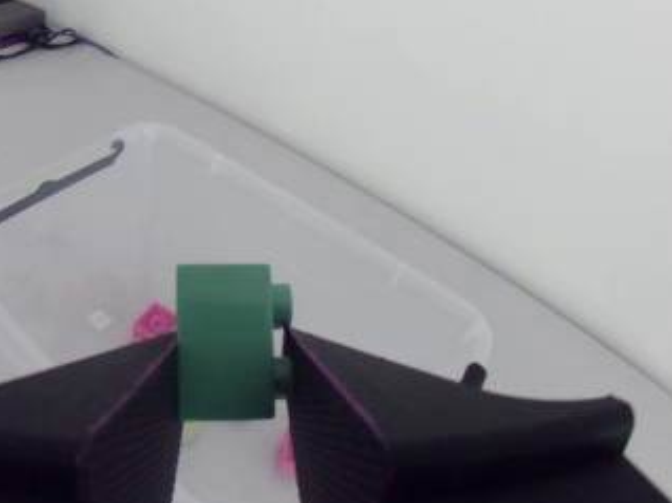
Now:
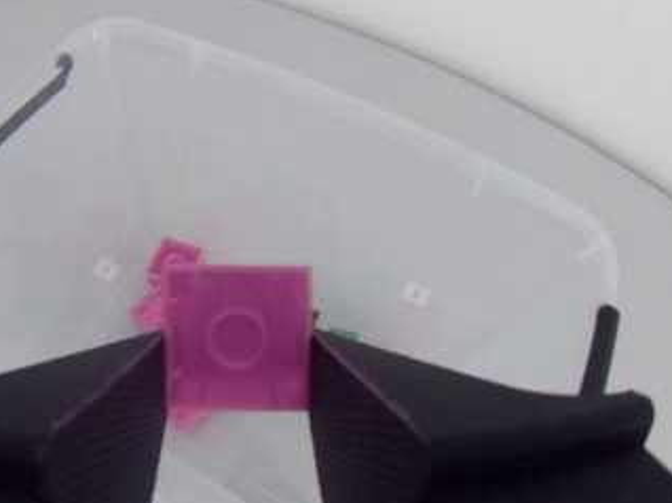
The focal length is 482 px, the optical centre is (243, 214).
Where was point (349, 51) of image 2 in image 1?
[330, 191]
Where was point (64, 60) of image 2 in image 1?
[118, 144]
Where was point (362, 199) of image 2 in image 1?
[311, 286]
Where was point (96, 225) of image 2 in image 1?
[103, 279]
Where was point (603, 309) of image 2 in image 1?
[472, 365]
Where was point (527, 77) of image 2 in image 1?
[477, 229]
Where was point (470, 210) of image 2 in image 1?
[386, 299]
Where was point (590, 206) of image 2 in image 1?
[517, 339]
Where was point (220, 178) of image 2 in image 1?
[210, 259]
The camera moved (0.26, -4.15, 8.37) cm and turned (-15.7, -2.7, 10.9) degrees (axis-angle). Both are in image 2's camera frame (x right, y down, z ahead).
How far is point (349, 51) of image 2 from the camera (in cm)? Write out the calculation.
Match in image 1: (330, 191)
Lens distortion: too large to triangulate
Depth ≈ 48.7 cm
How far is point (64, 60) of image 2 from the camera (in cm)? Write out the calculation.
Match in image 1: (118, 144)
Lens distortion: too large to triangulate
Depth ≈ 23.1 cm
